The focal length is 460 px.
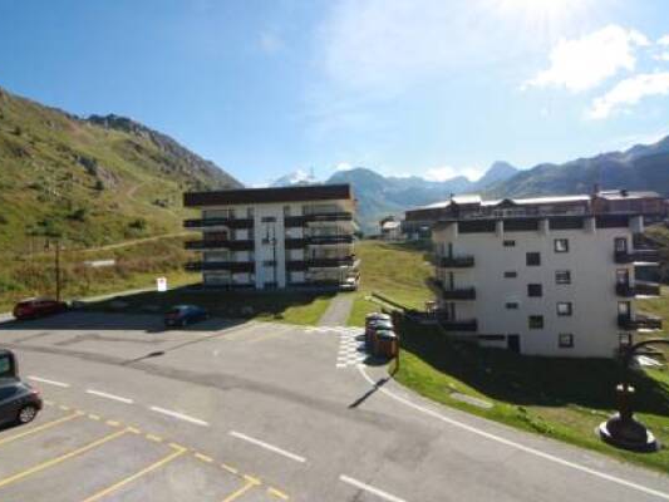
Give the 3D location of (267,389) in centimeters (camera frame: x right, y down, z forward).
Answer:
(-328, 683, 2259)

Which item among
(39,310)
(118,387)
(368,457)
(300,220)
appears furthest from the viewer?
(300,220)

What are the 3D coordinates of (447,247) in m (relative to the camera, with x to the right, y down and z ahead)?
(11.66, -0.32, 47.82)

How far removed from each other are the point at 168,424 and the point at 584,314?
4155 cm

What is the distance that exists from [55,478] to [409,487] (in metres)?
11.0

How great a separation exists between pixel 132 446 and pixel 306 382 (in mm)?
9510

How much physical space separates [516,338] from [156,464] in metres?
39.4

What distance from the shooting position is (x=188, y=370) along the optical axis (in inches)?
1019

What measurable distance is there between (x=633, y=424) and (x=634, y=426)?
57mm

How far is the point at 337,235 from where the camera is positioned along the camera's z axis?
59.9 meters

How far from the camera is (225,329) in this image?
1523 inches

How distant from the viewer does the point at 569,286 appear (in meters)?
45.7

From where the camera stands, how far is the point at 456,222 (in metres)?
45.9

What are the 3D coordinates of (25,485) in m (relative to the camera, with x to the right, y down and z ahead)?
(-9.42, 7.14, 13.84)

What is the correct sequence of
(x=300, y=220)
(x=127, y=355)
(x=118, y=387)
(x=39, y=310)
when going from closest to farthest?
1. (x=118, y=387)
2. (x=127, y=355)
3. (x=39, y=310)
4. (x=300, y=220)

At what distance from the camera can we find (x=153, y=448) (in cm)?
1613

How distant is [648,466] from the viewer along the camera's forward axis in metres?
15.8

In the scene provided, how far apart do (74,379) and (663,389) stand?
43.5 meters

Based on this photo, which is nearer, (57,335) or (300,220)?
(57,335)

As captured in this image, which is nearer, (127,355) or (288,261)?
(127,355)

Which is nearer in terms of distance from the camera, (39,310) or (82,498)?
(82,498)

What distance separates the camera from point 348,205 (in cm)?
6424

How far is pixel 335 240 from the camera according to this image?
58953 mm
